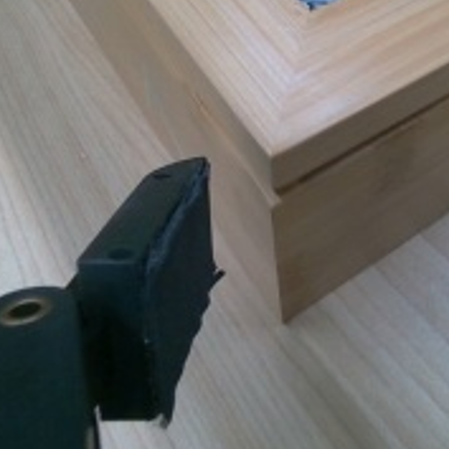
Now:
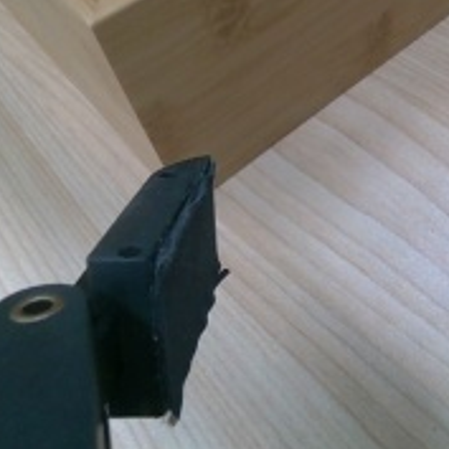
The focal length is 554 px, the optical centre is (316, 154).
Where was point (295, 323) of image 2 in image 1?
out of view
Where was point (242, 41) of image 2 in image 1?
[391, 191]
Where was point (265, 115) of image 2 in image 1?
[380, 241]
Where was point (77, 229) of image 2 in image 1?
hidden
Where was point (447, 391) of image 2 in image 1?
out of view
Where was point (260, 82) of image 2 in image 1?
[389, 218]
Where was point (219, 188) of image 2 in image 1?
[317, 304]
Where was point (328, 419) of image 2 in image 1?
out of view
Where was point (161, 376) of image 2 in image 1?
on the gripper
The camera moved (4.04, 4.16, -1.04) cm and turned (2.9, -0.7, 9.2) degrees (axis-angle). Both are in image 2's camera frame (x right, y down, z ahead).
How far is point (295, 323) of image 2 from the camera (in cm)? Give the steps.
In image 1: out of view, so can't triangulate
Depth ≈ 14.7 cm
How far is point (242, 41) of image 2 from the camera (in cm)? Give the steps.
In image 1: (391, 191)
Lens distortion: small
Without the rotation = (391, 191) rotated by (-2.9, 0.7, -9.2) degrees = (405, 206)
Shift in y = 206 - 41 = 165 px
Pixels from centre = 206 - 154 = 52 px
Depth = (focal length · move down - pixels from centre · move ahead) / shift = (554 · 4.16 - 52 · (-1.04)) / 165 = (2304.64 - (-54.08)) / 165 = 2358.72 / 165 = 14.3 cm
